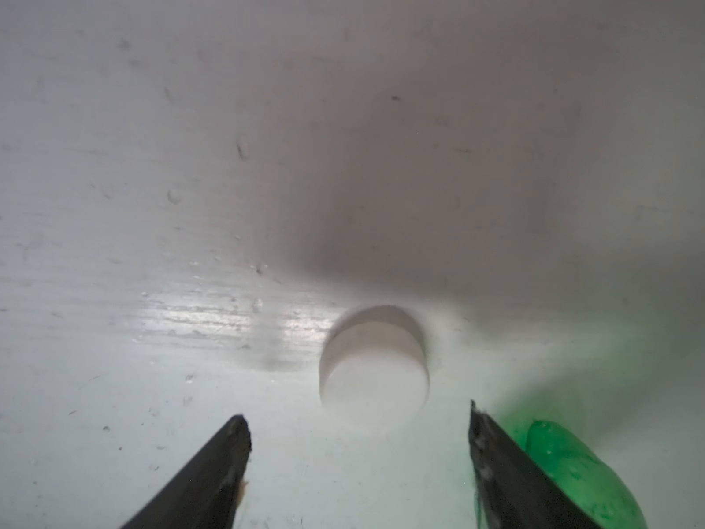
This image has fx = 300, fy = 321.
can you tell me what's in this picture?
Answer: a small white round object sits on a scuffed, pale surface, with two dark gripper fingers at the bottom edge and something shiny and green in the lower right.
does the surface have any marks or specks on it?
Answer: yes, quite a few
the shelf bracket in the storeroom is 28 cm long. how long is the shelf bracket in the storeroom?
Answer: 28 cm
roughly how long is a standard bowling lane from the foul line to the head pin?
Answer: it's about 18 meters, or 60 feet.
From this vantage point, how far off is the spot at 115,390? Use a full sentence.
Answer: The spot at 115,390 has a depth from the camera of 11.0 centimeters.
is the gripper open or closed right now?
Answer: the gripper is open.
